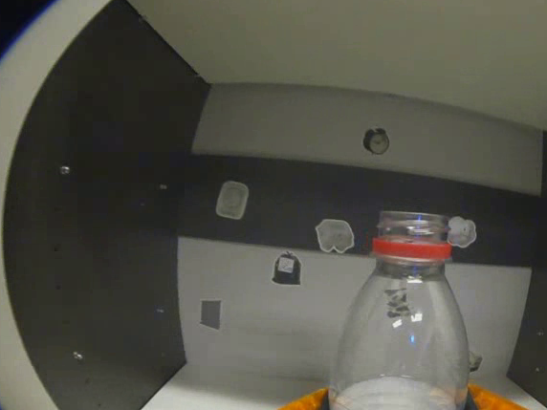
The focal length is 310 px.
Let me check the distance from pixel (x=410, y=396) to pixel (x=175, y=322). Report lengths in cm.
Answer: about 37.0cm
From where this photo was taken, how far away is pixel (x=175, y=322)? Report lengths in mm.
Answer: about 380mm
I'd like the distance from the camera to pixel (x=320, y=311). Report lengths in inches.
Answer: about 14.4in
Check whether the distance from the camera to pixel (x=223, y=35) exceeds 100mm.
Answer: yep
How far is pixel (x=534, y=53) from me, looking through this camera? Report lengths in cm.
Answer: about 16.6cm
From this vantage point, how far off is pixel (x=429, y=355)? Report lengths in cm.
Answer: about 7.9cm
